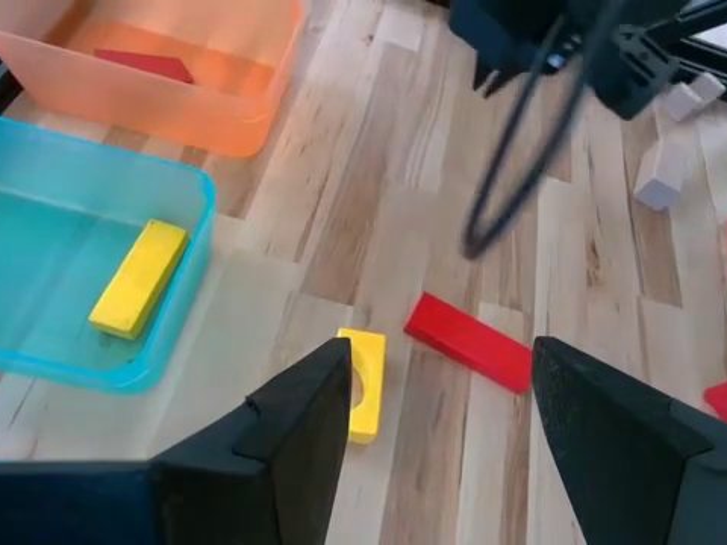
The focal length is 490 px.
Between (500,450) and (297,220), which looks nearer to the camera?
(500,450)

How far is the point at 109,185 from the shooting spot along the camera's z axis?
317 mm

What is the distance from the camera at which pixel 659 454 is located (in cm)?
6.0

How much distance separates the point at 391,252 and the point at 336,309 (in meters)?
0.063

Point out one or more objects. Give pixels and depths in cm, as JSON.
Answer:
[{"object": "green bin", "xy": [53, 273], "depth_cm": 31.4}]

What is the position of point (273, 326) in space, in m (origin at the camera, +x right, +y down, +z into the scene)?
(-0.057, 0.035, 0.322)

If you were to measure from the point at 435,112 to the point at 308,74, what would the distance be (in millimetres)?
117

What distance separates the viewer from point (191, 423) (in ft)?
0.938

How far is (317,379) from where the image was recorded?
0.272 feet

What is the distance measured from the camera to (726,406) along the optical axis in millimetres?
328

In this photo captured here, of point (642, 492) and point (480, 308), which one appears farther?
point (480, 308)

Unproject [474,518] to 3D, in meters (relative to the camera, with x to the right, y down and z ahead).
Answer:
(0.066, 0.145, 0.282)

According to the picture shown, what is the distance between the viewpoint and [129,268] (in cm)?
30.5

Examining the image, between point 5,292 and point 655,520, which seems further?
point 5,292

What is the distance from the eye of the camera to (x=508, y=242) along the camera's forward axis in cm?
38.6

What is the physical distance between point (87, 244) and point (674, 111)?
56.3 cm

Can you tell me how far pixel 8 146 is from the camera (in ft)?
0.999

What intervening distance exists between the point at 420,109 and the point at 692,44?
36.4cm
